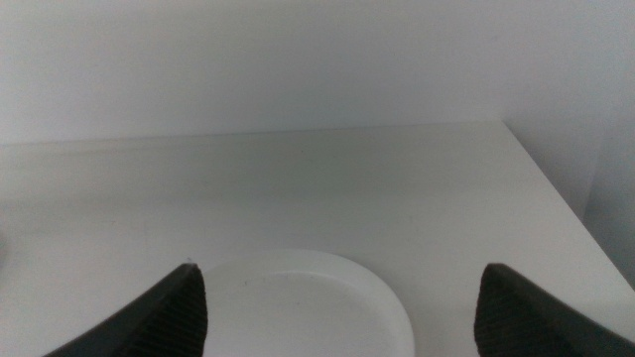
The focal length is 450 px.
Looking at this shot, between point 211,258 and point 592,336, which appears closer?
point 592,336

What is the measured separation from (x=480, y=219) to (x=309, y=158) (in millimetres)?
229

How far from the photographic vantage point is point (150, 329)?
0.280ft

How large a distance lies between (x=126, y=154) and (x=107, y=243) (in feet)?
0.730

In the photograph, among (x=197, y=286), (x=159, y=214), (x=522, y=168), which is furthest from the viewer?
(x=522, y=168)

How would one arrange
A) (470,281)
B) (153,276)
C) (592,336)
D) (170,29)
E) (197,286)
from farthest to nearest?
(170,29) > (153,276) > (470,281) > (197,286) > (592,336)

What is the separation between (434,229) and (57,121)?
21.98 inches

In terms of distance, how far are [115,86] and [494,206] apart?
0.515 m

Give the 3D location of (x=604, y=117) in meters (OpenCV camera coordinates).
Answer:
(0.406, -0.088, 0.622)

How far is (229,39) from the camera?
589 mm

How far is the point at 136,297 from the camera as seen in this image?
0.367 metres

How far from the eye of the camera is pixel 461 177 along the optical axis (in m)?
0.510

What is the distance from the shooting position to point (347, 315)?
0.334 m

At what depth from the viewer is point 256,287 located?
366 millimetres

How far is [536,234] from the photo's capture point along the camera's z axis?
0.408 meters

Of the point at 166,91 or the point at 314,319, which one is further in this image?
the point at 166,91

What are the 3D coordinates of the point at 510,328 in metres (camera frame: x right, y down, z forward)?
(0.045, 0.033, 0.100)

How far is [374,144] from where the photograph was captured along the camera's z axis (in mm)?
601

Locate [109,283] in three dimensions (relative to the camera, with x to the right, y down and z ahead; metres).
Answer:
(-0.172, 0.087, 0.384)

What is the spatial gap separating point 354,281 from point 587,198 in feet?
1.679

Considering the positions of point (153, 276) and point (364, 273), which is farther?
point (153, 276)

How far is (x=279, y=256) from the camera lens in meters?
0.380

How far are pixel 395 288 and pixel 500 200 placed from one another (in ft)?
0.575
